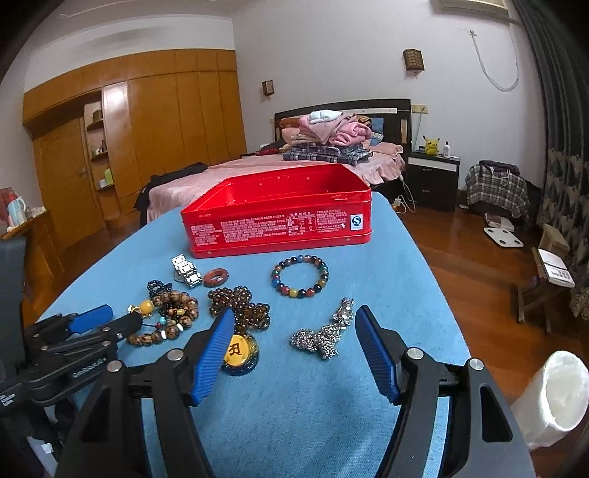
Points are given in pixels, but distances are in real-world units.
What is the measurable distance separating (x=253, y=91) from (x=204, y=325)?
3888 mm

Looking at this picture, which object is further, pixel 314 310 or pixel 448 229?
pixel 448 229

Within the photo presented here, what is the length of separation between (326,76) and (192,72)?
2091 millimetres

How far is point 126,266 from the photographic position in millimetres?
299

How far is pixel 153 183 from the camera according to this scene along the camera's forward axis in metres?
1.54

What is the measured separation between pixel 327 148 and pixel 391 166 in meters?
0.70

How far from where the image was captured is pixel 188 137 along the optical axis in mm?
2831

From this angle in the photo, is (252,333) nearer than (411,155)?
Yes

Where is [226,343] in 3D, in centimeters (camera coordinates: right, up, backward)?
(-3.3, -4.5, -10.0)

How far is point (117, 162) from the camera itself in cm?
215.1

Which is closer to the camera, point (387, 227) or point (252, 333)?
point (252, 333)

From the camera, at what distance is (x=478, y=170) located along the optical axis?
135.0 centimetres

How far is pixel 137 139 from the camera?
2259 mm

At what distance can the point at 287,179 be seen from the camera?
17.96 inches

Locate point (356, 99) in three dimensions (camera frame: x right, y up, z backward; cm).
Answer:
(70.3, 171.2, -207.2)

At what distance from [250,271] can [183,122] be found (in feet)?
11.49

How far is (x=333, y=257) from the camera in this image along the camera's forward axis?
0.26 meters

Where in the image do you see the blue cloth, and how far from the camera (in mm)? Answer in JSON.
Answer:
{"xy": [386, 279], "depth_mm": 210}
